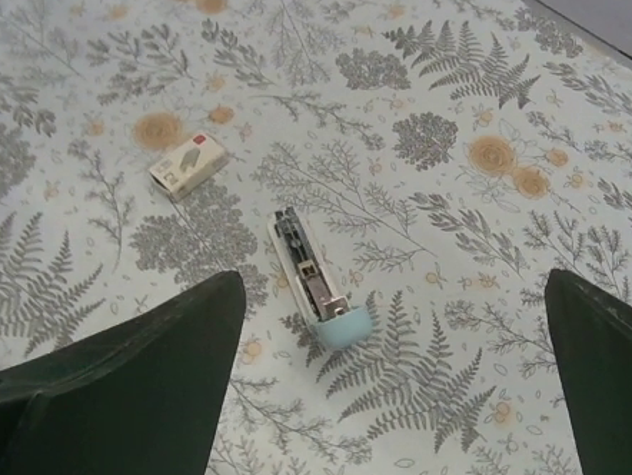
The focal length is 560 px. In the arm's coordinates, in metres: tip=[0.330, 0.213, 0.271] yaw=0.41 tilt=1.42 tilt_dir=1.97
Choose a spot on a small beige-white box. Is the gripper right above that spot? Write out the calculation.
Small beige-white box: pixel (196, 160)
Where the gripper would land: (376, 442)
Gap right in the picture ≈ -0.147 m
Gap up in the picture ≈ 0.203 m
Picture right, in the arm's axes = (cos(yaw), sin(yaw)) = (cos(0.41), sin(0.41)) = (0.917, 0.399)
Picture up, in the arm's axes = (-sin(yaw), cos(yaw)) = (-0.399, 0.917)
Move = gap right × picture right + gap up × picture up = -0.147 × (0.917, 0.399) + 0.203 × (-0.399, 0.917) = (-0.216, 0.127) m
Target = tip + move = (0.330, 0.213) + (-0.216, 0.127) = (0.114, 0.340) m
Distance to move = √((-0.216)² + 0.127²) = 0.251 m
Lined up (within 0.02 m)? 0.251 ≥ 0.02, so no
